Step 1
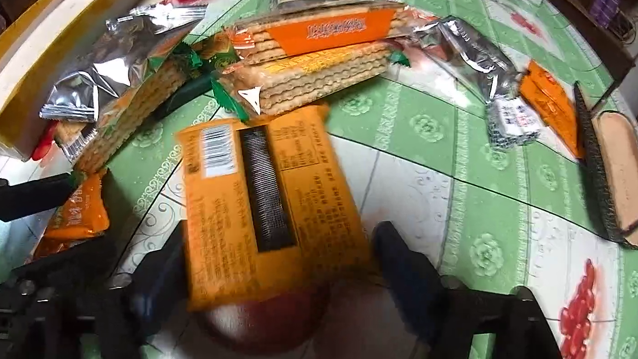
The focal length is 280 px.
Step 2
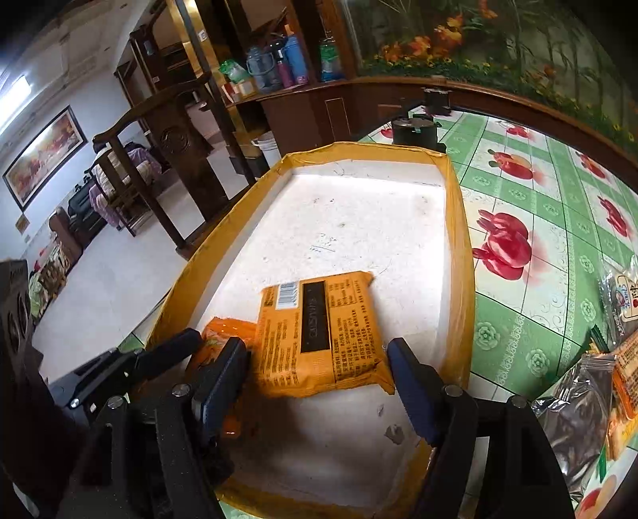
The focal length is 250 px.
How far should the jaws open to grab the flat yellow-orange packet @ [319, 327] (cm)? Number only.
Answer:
6.7
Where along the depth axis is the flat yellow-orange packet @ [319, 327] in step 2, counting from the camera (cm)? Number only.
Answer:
12.9
